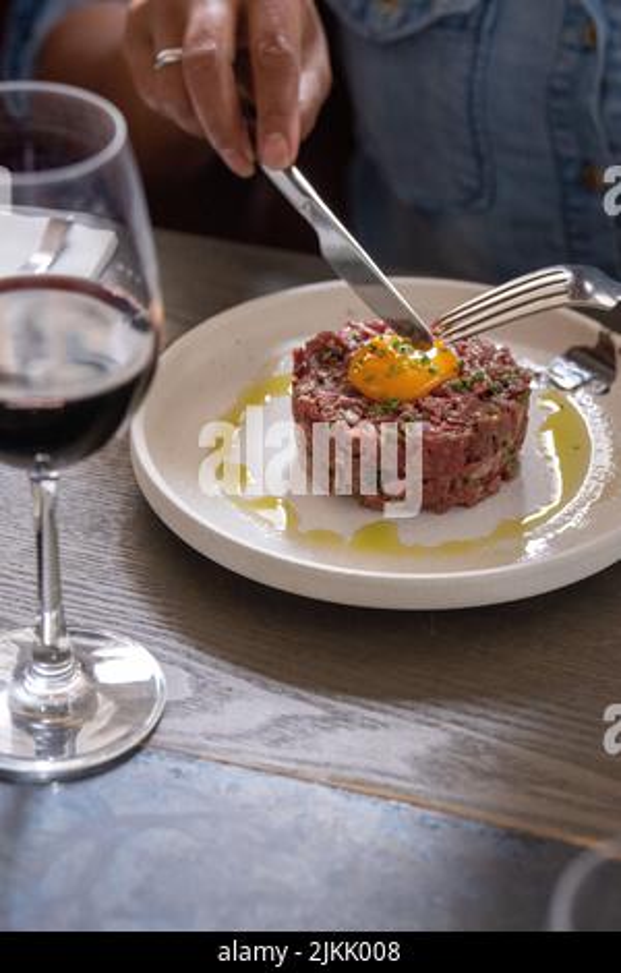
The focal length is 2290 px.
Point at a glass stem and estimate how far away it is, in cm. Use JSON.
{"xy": [48, 580], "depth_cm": 78.1}
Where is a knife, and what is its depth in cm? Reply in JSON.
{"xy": [350, 257], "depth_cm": 95.4}
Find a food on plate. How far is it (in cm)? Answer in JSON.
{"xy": [423, 394], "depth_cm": 91.0}
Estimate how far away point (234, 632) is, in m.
0.838
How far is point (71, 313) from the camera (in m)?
0.730
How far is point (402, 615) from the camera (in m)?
0.851
